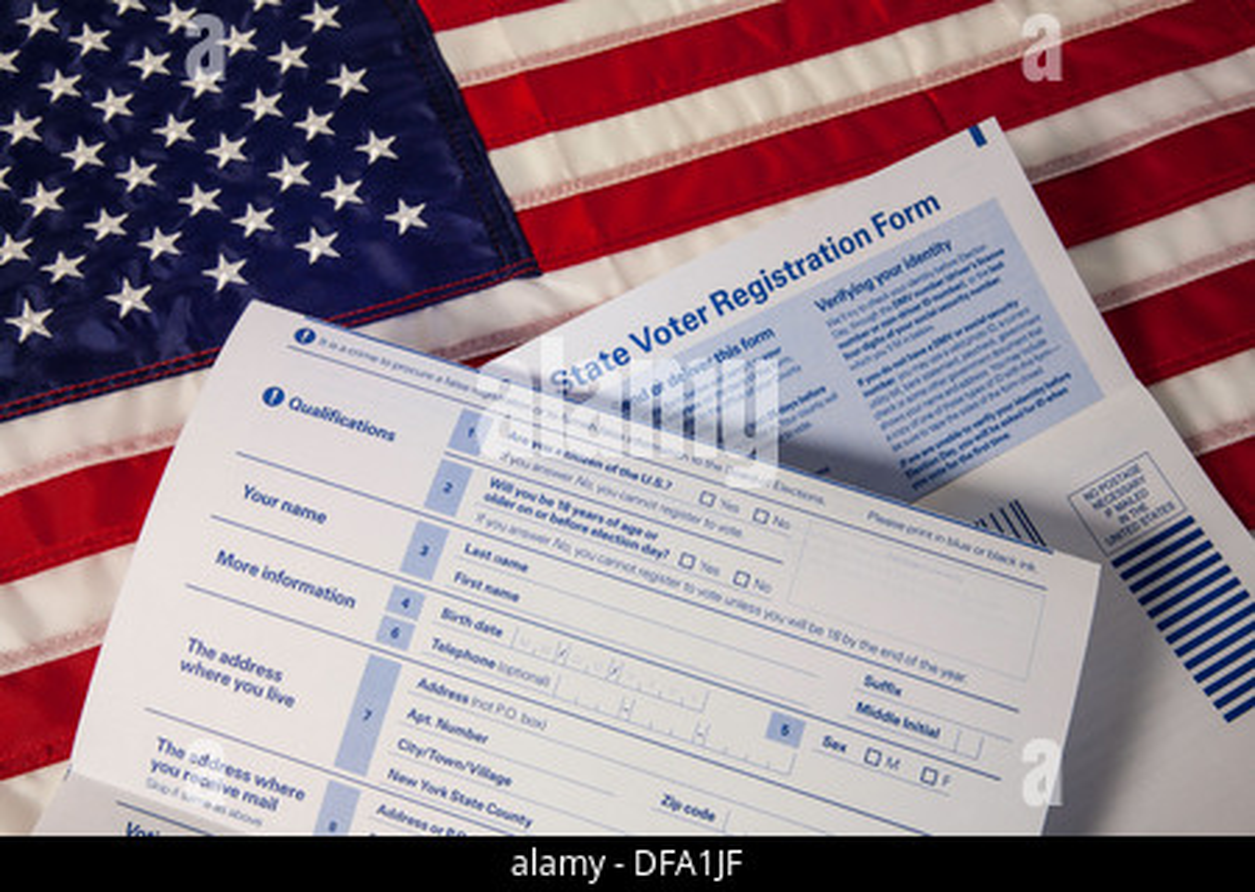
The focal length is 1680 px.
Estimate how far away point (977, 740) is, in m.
0.380
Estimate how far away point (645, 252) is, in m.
0.455
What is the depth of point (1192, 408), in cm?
44.3
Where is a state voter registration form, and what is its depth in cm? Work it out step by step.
Position in the image: (550, 631)
Endpoints: (124, 589), (1077, 673)
Apparent size = √((1077 − 124)² + (673 − 589)²) = 957 px
Real size ≈ 22.0 cm
Distance = focal length × real size / apparent size = 1680 × 22.0 / 957 = 38.6 cm
